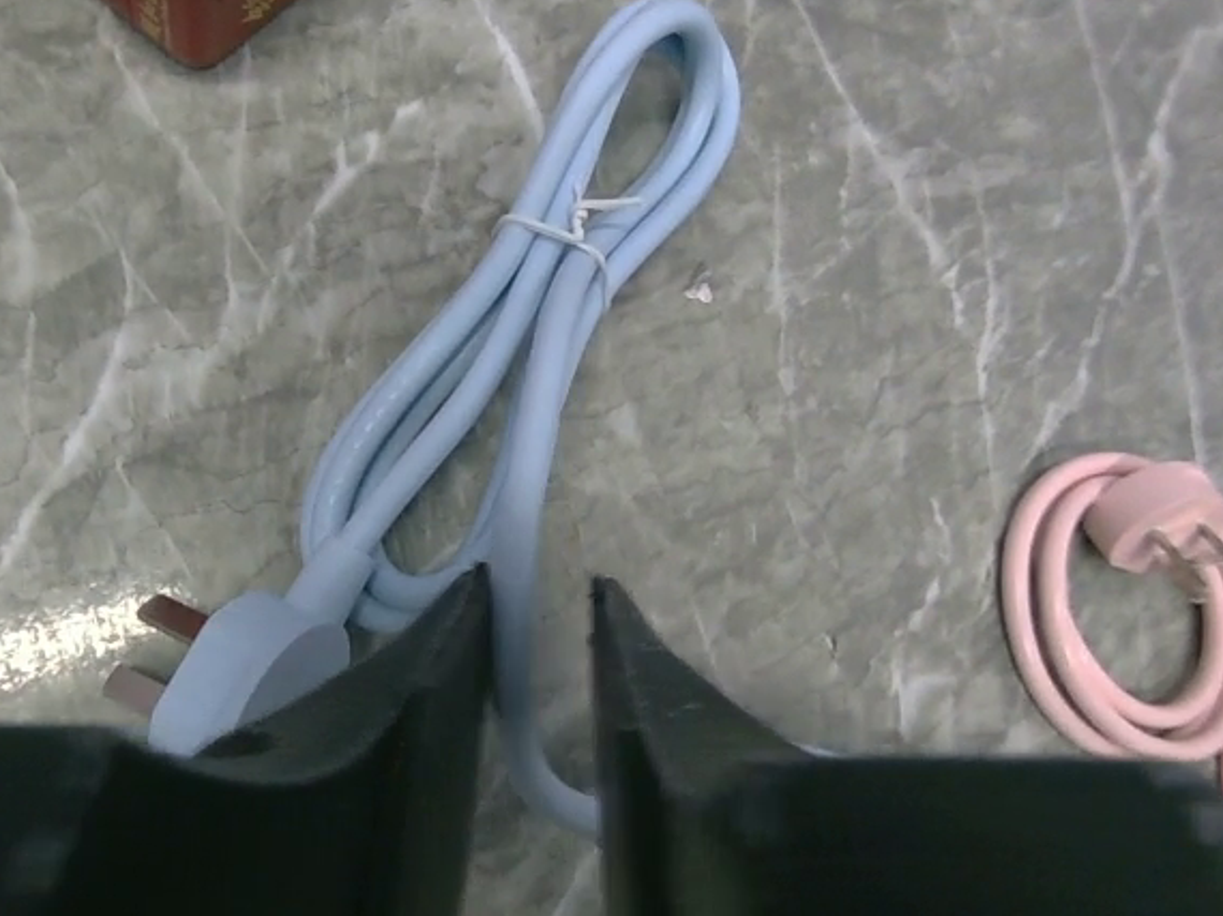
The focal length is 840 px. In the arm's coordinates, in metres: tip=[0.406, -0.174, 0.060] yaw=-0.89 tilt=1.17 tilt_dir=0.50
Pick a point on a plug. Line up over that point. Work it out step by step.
Plug: at (1166, 518)
Going straight down, the gripper lands at: (534, 594)
Offset right in the image ≈ 0.201 m
Offset up in the image ≈ 0.035 m
Image right, in the arm's axes = (cos(yaw), sin(yaw)) = (cos(-0.89), sin(-0.89)) = (0.629, -0.777)
Image up, in the arm's axes = (-sin(yaw), cos(yaw)) = (0.777, 0.629)
Move = offset right * image right + offset up * image up = 0.201 * (0.629, -0.777) + 0.035 * (0.777, 0.629) = (0.154, -0.134) m
New position = tip + move = (0.406, -0.174) + (0.154, -0.134) = (0.560, -0.308) m
Distance to move = sqrt(0.154^2 + (-0.134)^2) = 0.204 m
Lined up already (within 0.02 m)? 0.204 >= 0.02, so no
